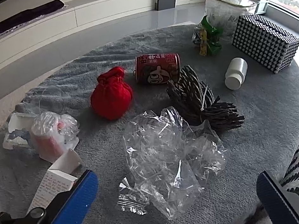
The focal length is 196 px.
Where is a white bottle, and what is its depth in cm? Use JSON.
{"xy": [236, 73], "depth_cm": 41.4}
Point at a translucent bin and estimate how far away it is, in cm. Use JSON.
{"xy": [228, 6], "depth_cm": 51.2}
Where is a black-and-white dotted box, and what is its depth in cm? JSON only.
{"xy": [266, 43], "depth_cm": 48.0}
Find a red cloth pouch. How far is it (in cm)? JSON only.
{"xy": [111, 97], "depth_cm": 31.3}
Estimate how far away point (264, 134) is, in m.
0.351
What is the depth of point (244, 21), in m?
0.507
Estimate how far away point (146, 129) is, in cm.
24.9
